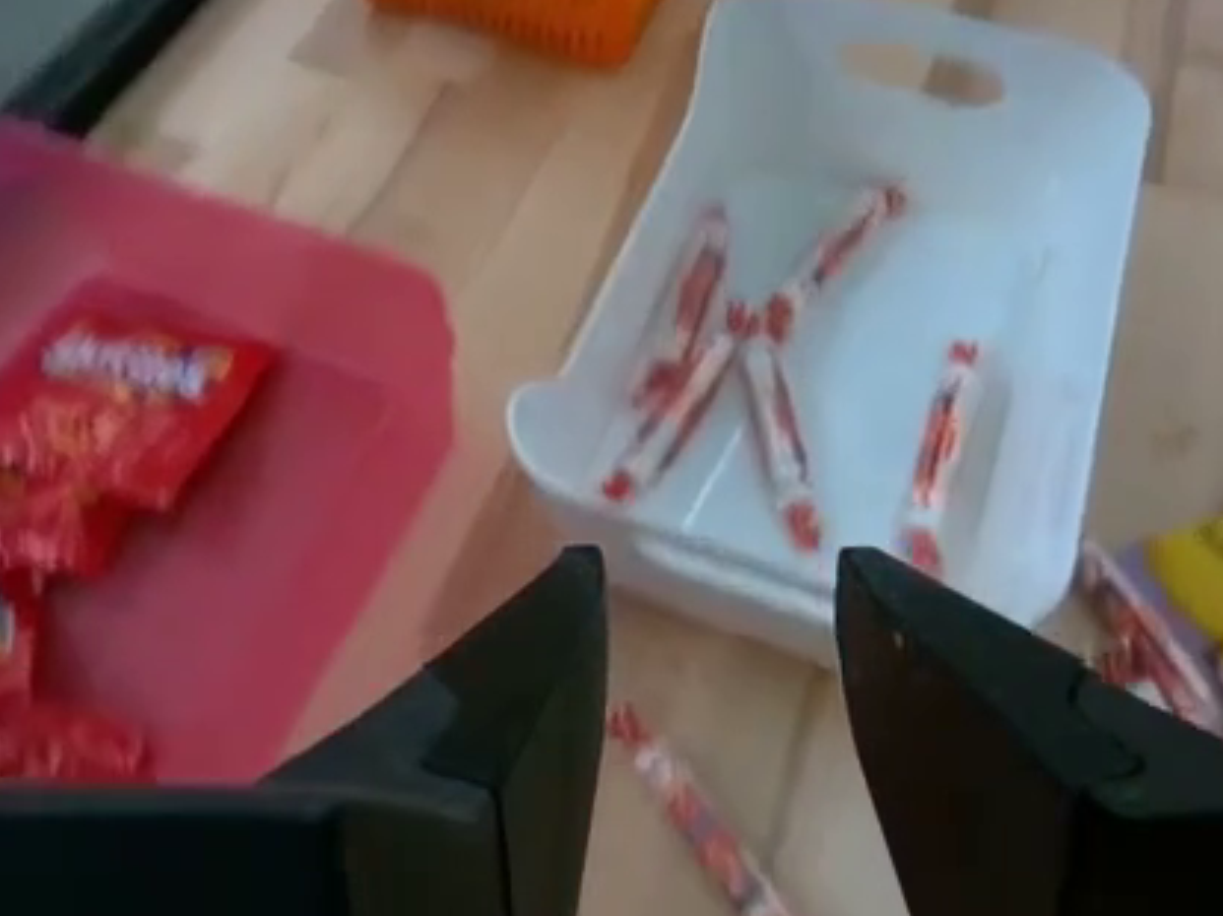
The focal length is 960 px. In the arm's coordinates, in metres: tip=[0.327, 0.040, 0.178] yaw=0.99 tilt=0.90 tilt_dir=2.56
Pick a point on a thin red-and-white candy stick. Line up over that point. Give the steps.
Thin red-and-white candy stick: at (698, 822)
Spot straight below the gripper: (680, 829)
Error right in the picture ~ 0.004 m
Error up in the picture ~ 0.001 m
Picture right, in the arm's axes = (cos(yaw), sin(yaw)) = (cos(0.99), sin(0.99)) = (0.549, 0.836)
Picture up, in the arm's axes = (-sin(yaw), cos(yaw)) = (-0.836, 0.549)
Move = error right * picture right + error up * picture up = 0.004 * (0.549, 0.836) + 0.001 * (-0.836, 0.549) = (0.001, 0.004) m
New position = tip + move = (0.327, 0.040) + (0.001, 0.004) = (0.328, 0.044) m
Distance to move = sqrt(0.001**2 + 0.004**2) = 0.004 m
Lined up before the move (within 0.02 m)? 0.004 < 0.02, so yes
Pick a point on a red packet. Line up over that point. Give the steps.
Red packet: at (107, 409)
Spot straight below the gripper: (680, 829)
Error right in the picture ~ -0.186 m
Error up in the picture ~ 0.124 m
Picture right, in the arm's axes = (cos(yaw), sin(yaw)) = (cos(0.99), sin(0.99)) = (0.549, 0.836)
Picture up, in the arm's axes = (-sin(yaw), cos(yaw)) = (-0.836, 0.549)
Move = error right * picture right + error up * picture up = -0.186 * (0.549, 0.836) + 0.124 * (-0.836, 0.549) = (-0.206, -0.087) m
New position = tip + move = (0.327, 0.040) + (-0.206, -0.087) = (0.121, -0.047) m
Distance to move = sqrt((-0.206)**2 + (-0.087)**2) = 0.224 m
Lined up before the move (within 0.02 m)? 0.224 >= 0.02, so no
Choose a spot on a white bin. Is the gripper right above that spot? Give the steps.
White bin: at (994, 267)
Spot straight below the gripper: (680, 829)
Error right in the picture ~ 0.117 m
Error up in the picture ~ 0.188 m
Picture right, in the arm's axes = (cos(yaw), sin(yaw)) = (cos(0.99), sin(0.99)) = (0.549, 0.836)
Picture up, in the arm's axes = (-sin(yaw), cos(yaw)) = (-0.836, 0.549)
Move = error right * picture right + error up * picture up = 0.117 * (0.549, 0.836) + 0.188 * (-0.836, 0.549) = (-0.093, 0.201) m
New position = tip + move = (0.327, 0.040) + (-0.093, 0.201) = (0.234, 0.241) m
Distance to move = sqrt((-0.093)**2 + 0.201**2) = 0.221 m
Lined up (within 0.02 m)? 0.221 >= 0.02, so no
